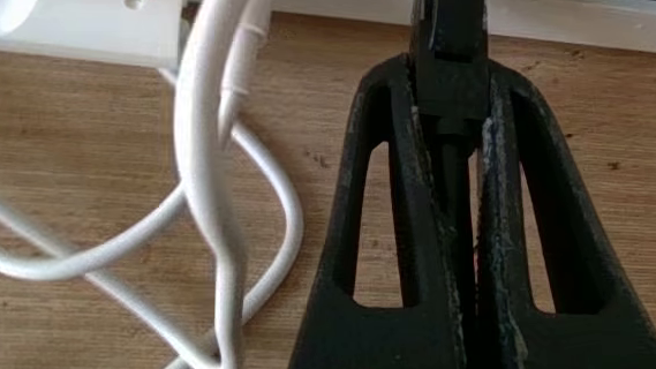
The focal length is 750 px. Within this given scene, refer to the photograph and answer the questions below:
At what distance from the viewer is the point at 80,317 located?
126 mm

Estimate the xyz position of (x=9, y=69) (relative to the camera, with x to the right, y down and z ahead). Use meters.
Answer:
(-0.057, -0.021, 0.139)

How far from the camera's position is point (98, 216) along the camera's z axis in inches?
5.19

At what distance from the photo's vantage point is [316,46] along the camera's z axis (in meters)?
0.146

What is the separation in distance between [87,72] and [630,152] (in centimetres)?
10.4

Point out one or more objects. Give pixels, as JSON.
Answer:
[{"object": "thin white cord", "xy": [210, 157]}]

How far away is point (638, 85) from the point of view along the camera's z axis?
14.7 cm

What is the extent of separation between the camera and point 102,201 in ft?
0.436

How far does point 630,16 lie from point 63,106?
0.107 m

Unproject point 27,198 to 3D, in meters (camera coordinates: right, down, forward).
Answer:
(-0.051, 0.002, 0.132)

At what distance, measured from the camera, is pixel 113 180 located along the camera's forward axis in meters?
0.134

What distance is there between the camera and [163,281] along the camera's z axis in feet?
0.422

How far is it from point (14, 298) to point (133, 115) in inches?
1.43

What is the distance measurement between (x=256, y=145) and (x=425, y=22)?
0.039 metres

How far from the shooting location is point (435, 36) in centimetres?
11.5
